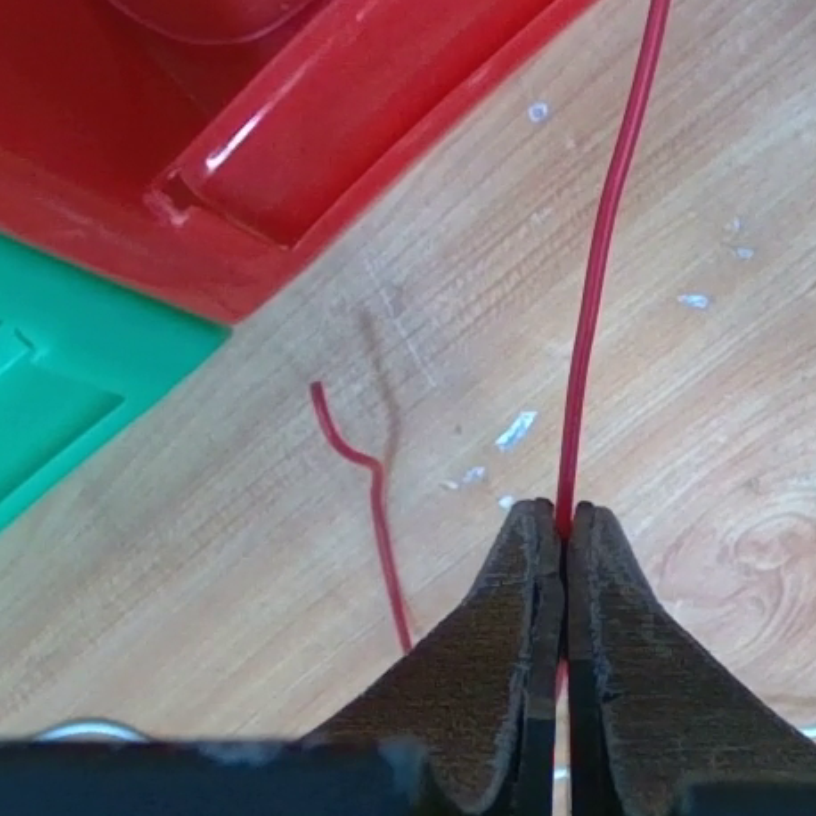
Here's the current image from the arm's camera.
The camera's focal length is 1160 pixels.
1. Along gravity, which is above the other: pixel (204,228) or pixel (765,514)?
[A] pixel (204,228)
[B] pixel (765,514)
A
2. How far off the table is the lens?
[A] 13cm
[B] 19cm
B
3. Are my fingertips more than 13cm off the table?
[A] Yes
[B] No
B
